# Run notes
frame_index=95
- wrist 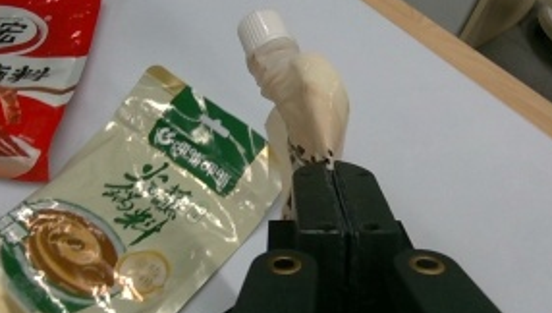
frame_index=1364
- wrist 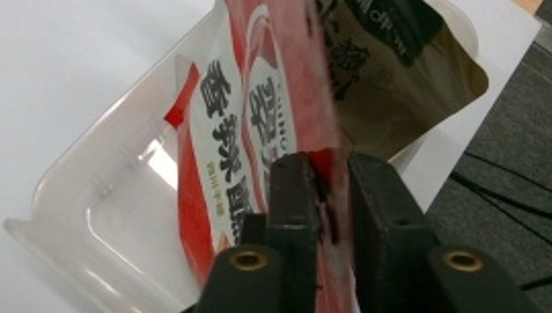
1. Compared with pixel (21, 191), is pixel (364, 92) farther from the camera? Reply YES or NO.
NO
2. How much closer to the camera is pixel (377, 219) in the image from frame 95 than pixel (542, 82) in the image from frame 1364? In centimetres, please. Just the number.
104.2
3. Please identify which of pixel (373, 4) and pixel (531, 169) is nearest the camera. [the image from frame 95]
pixel (531, 169)
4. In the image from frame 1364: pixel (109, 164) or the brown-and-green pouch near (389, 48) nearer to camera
brown-and-green pouch near (389, 48)
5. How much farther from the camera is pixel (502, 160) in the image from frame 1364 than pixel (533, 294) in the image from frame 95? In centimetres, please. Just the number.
76.9
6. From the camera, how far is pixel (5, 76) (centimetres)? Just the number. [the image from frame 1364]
29.8
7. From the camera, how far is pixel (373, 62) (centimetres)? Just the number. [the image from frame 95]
40.6
